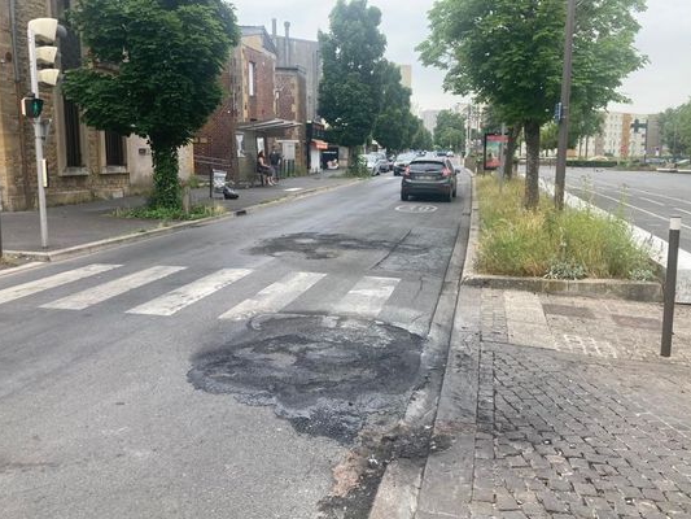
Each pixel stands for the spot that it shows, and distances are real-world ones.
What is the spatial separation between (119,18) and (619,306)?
498 inches

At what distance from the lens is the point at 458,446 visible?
4175 mm

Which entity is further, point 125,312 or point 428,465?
point 125,312

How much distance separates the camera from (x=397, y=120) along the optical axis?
257 feet

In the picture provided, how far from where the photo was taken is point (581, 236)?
9.03 m

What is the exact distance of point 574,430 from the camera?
14.4 ft

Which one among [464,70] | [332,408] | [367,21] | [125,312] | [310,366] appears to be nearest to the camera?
[332,408]

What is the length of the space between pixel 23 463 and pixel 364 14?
4374 centimetres

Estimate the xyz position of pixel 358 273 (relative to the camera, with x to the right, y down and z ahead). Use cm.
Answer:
(19, 20, 1002)

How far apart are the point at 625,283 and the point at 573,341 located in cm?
231

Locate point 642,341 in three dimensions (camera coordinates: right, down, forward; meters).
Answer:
(2.95, 0.82, 6.64)

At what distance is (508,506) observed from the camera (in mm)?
3432

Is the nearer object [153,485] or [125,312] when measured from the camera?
[153,485]

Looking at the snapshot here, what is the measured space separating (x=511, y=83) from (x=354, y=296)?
811 centimetres

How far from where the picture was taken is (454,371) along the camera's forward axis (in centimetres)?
563

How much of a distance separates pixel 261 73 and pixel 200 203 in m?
21.6

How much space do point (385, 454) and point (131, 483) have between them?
150 centimetres

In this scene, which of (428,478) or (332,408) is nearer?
(428,478)

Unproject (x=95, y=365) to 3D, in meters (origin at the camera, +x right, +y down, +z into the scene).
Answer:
(-2.10, 0.89, 5.58)

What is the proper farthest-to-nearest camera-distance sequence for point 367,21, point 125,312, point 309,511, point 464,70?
1. point 367,21
2. point 464,70
3. point 125,312
4. point 309,511

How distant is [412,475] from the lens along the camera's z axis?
387 centimetres

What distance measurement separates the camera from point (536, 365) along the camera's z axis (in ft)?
19.1

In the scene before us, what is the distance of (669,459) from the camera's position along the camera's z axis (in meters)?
3.94
